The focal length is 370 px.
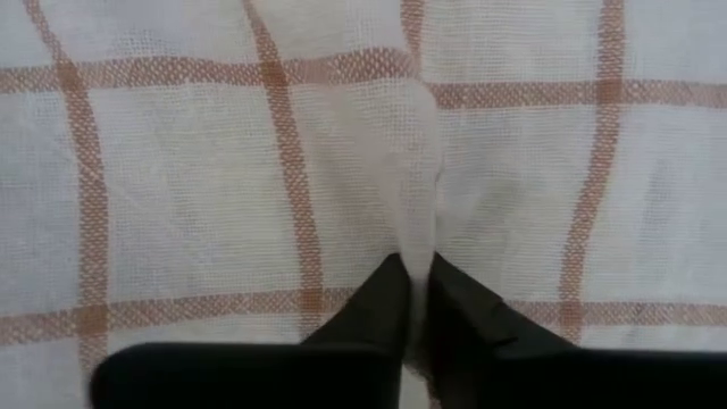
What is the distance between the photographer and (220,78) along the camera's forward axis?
0.103m

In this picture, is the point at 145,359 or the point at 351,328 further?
the point at 351,328

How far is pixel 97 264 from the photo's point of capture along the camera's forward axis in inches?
3.93

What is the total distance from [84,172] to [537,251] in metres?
0.128

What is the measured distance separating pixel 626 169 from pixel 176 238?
13.3cm

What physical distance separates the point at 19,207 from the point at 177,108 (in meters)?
0.049

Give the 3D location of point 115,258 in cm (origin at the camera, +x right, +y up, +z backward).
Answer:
(-6.9, -1.4, -10.0)

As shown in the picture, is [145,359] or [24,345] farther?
[24,345]

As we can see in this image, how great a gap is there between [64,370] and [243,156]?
0.259ft

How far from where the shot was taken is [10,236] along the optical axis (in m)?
0.097

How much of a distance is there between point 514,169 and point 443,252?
3.1cm

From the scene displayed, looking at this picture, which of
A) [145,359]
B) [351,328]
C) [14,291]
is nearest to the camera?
[145,359]

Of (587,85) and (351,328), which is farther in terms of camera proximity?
(587,85)

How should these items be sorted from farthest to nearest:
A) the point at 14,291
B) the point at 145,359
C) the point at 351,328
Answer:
1. the point at 14,291
2. the point at 351,328
3. the point at 145,359

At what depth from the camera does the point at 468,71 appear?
0.108 metres

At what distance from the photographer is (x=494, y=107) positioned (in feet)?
0.353

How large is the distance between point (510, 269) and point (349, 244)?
47 mm

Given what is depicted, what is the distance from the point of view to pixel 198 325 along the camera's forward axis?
103 millimetres

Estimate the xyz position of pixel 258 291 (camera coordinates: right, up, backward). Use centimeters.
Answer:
(-3.0, -2.3, -10.2)

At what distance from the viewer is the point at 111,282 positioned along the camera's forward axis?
10.0cm

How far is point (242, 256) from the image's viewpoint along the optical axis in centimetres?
10.0

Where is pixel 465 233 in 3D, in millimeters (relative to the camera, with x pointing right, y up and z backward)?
(29, -7, -107)

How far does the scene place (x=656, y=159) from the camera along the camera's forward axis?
11.2cm
